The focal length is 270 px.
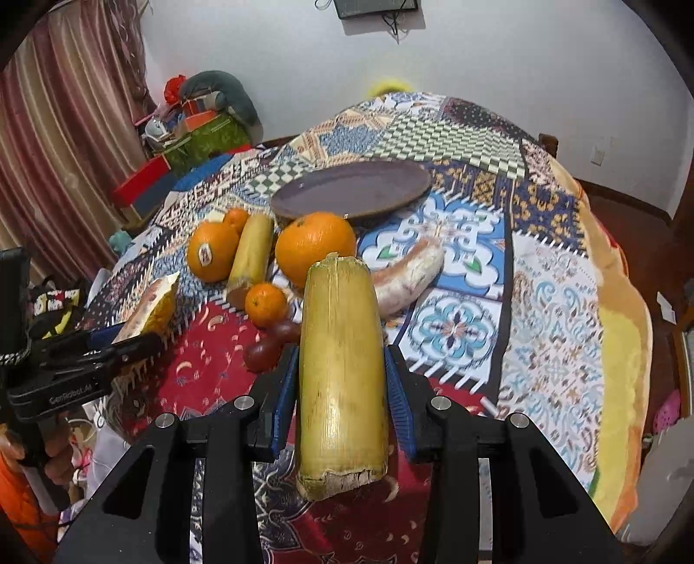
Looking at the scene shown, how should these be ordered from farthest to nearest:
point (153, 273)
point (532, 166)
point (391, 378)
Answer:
point (532, 166)
point (153, 273)
point (391, 378)

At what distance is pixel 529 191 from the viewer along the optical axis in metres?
0.244

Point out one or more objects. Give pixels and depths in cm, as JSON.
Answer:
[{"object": "brown oval plate", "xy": [355, 191], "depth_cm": 31.5}, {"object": "sticker", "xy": [204, 254], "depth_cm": 22.4}]

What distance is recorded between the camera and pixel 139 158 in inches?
50.86

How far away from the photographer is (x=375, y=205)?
27.3cm

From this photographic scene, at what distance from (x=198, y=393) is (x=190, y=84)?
75.56 inches

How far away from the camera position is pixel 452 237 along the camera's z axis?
220 millimetres

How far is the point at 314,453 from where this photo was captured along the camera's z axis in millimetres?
78

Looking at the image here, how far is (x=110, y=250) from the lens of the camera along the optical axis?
4.292 feet

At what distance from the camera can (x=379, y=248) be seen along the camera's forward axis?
9.22 inches

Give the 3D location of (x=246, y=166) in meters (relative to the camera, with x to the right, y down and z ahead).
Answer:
(-0.175, -0.228, 0.451)

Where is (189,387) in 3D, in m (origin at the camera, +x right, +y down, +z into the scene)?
(-0.113, 0.075, 0.170)

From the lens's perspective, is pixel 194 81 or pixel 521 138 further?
pixel 194 81

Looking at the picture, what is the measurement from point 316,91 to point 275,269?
149.8 cm

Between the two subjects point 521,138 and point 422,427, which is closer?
point 422,427

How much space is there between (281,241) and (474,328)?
157mm

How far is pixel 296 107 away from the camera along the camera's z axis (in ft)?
4.467

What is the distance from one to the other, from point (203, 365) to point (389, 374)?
0.153m
